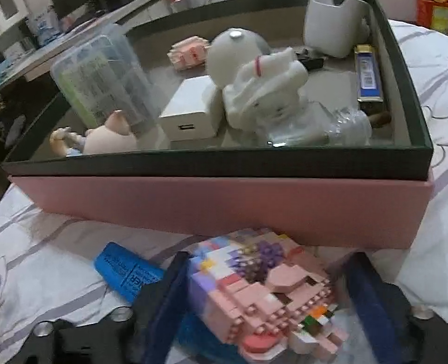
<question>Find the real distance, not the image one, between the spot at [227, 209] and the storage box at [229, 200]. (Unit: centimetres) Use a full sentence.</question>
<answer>Taking depth into account, the spot at [227, 209] and the storage box at [229, 200] are 0.8 centimetres apart.</answer>
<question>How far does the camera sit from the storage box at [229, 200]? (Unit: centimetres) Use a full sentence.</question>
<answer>The storage box at [229, 200] has a depth from the camera of 11.3 centimetres.</answer>
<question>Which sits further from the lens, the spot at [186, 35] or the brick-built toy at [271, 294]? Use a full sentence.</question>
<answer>Given the brick-built toy at [271, 294] and the spot at [186, 35], the farther one from the lens is the spot at [186, 35].</answer>
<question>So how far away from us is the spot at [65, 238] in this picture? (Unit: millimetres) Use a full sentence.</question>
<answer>Looking through the camera, the spot at [65, 238] is about 184 millimetres away.</answer>
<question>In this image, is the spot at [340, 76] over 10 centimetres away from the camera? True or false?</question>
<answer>true</answer>
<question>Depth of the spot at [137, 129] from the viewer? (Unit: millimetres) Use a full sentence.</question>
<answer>Along the camera's viewing axis, the spot at [137, 129] is 233 millimetres out.</answer>
